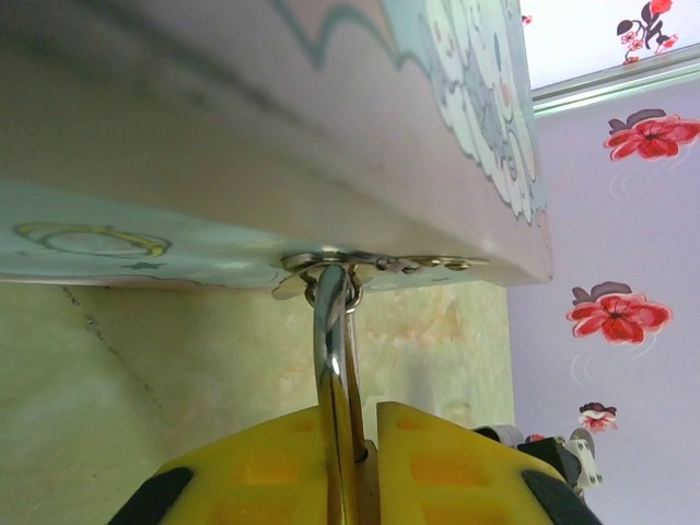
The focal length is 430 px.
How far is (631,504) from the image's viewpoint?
1.692 feet

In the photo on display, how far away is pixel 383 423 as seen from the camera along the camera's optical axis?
7.8 cm

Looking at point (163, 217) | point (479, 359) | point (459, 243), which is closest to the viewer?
point (163, 217)

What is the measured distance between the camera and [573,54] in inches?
25.01

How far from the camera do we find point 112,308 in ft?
0.29

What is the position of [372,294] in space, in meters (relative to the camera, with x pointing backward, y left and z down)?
(-0.205, -0.011, 0.015)

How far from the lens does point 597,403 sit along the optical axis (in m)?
0.56

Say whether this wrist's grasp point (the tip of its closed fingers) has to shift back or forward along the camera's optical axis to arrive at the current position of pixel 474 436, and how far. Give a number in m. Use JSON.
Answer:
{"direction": "back", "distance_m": 0.023}

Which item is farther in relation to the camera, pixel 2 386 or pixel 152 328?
pixel 152 328

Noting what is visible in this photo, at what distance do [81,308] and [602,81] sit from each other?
791mm

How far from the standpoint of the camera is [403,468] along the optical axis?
6.3 cm

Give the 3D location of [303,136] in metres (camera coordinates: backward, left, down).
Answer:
(-0.036, 0.004, -0.011)

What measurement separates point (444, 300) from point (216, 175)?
0.949ft

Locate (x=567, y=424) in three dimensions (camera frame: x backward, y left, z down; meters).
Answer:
(-0.570, -0.290, 0.218)

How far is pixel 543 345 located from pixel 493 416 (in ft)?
0.77

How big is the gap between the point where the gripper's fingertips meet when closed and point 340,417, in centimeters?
2.8

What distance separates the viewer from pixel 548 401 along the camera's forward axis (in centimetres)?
58.9

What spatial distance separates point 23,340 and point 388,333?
0.536ft

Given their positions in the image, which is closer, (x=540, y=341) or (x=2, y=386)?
(x=2, y=386)

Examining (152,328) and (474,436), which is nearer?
(474,436)

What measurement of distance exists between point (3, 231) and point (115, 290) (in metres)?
0.05

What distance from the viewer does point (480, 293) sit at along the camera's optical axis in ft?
1.43

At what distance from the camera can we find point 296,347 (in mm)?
146

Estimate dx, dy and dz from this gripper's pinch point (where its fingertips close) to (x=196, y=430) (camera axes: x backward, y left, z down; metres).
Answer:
(-0.010, 0.039, 0.011)

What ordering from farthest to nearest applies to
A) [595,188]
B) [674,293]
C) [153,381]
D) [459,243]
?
[595,188] → [674,293] → [153,381] → [459,243]

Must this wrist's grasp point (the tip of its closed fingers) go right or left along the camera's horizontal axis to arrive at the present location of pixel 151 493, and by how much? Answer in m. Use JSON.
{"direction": "left", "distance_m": 0.028}

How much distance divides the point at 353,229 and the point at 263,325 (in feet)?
0.28
